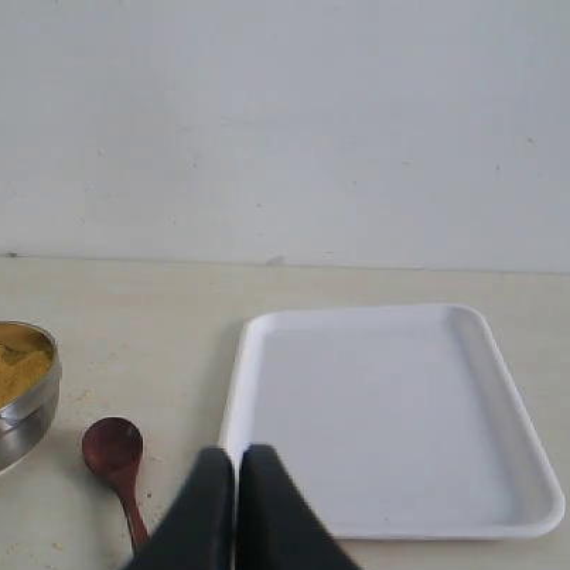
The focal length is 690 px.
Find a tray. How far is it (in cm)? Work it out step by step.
Pixel: (389, 409)
Opposite edges: (224, 421), (531, 421)
Apparent size = 531 - 224 = 307 px
Physical size ~ 19.7 cm
Depth = focal length * physical size / apparent size = 690 * 19.7 / 307 = 44.3 cm
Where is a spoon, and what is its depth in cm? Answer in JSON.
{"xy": [112, 441], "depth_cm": 46.4}
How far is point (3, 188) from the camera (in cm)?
77.1
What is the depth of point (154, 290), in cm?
70.0
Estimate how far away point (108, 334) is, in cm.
62.6
